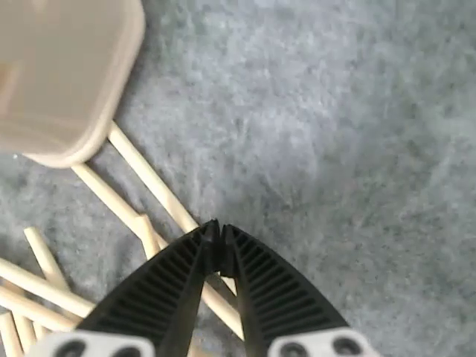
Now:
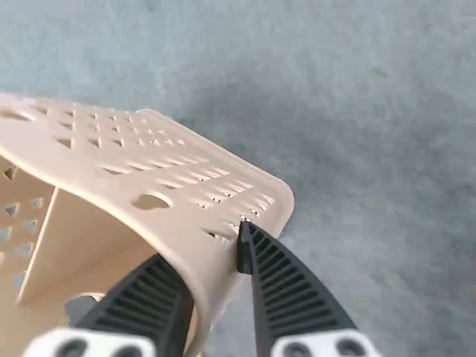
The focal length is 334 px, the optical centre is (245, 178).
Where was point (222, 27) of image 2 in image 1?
out of view
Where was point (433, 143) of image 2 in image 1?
out of view
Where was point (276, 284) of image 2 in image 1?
on the gripper
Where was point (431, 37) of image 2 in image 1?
out of view
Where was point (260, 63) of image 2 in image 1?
out of view
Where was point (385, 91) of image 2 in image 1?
out of view
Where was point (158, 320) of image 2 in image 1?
on the gripper
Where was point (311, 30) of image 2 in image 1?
out of view
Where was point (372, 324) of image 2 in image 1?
[443, 292]
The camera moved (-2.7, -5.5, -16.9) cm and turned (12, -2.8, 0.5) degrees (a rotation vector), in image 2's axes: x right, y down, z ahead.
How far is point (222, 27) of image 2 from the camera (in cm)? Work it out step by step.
In image 1: out of view, so can't triangulate
Depth ≈ 35.0 cm
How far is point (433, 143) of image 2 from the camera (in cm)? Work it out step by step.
In image 1: out of view, so can't triangulate
Depth ≈ 29.5 cm
